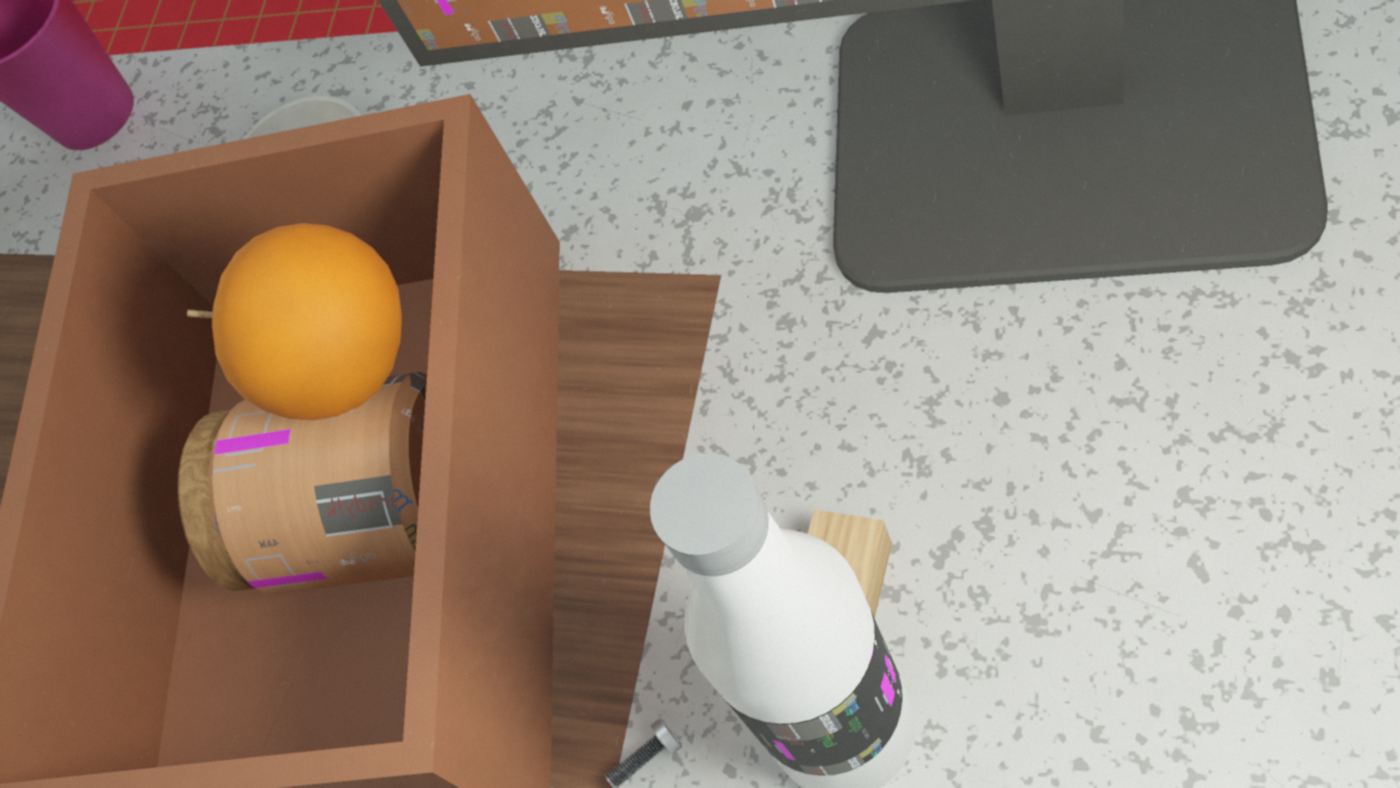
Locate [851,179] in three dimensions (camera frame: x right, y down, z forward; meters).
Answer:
(0.074, -0.104, 0.709)

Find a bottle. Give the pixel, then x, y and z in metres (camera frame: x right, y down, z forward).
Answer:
(783,631), at (0.025, 0.072, 0.443)

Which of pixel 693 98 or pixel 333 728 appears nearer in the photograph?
pixel 333 728

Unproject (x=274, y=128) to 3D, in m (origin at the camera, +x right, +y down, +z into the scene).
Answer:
(-0.239, -0.149, 0.820)

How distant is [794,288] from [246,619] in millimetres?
303

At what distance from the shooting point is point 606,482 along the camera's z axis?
0.677 m

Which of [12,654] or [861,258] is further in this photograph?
[861,258]

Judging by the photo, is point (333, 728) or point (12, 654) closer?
point (12, 654)

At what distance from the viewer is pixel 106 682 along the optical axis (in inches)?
25.07

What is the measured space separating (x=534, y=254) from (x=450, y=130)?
8.6 centimetres

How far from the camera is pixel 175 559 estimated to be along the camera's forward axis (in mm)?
702

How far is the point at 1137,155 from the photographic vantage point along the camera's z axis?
67.5cm

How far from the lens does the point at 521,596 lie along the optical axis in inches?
24.22

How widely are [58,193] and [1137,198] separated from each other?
24.00 inches

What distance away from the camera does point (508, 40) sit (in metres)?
0.665

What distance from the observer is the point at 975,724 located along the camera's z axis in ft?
1.914

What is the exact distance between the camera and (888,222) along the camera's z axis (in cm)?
69.2

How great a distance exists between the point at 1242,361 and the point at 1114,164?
112mm
